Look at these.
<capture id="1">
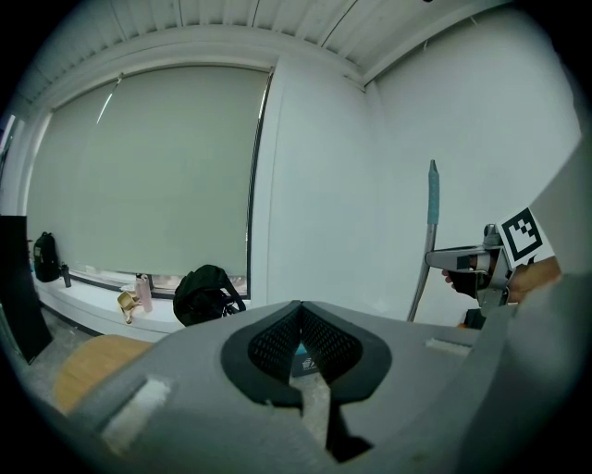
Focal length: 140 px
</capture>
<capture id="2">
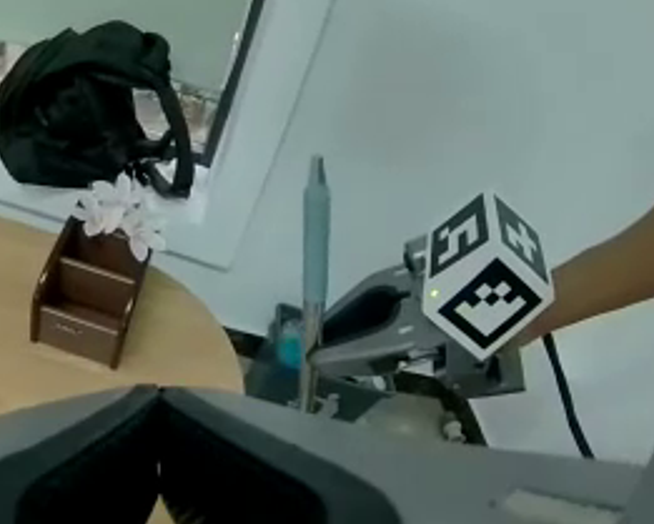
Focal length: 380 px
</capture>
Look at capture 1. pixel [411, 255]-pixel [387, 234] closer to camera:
pixel [411, 255]
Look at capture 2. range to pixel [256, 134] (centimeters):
70.4
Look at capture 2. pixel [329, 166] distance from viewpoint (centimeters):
78.8
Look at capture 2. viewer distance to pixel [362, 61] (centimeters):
68.3
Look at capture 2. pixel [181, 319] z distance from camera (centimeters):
46.3
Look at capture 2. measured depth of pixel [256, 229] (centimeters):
83.5
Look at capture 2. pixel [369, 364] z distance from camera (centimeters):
32.3
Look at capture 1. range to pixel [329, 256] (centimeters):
98.6
